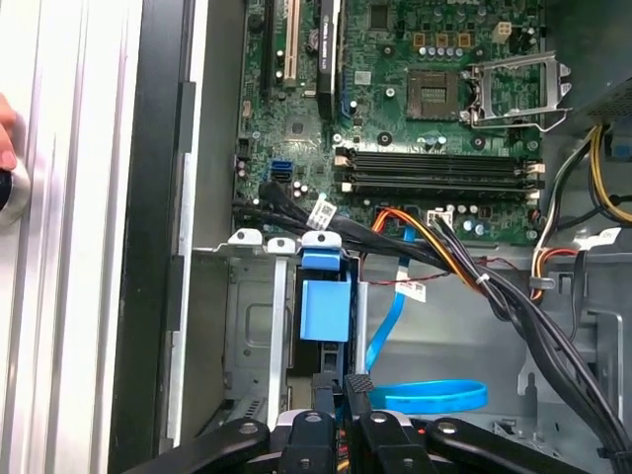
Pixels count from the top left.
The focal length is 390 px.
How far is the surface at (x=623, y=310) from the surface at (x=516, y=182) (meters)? 0.119m
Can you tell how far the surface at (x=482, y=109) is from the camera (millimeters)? 309mm
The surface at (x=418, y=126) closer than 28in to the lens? yep
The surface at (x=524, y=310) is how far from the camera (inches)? 9.2in
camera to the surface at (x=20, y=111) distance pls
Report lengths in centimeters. 35.6cm
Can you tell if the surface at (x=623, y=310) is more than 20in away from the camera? nope
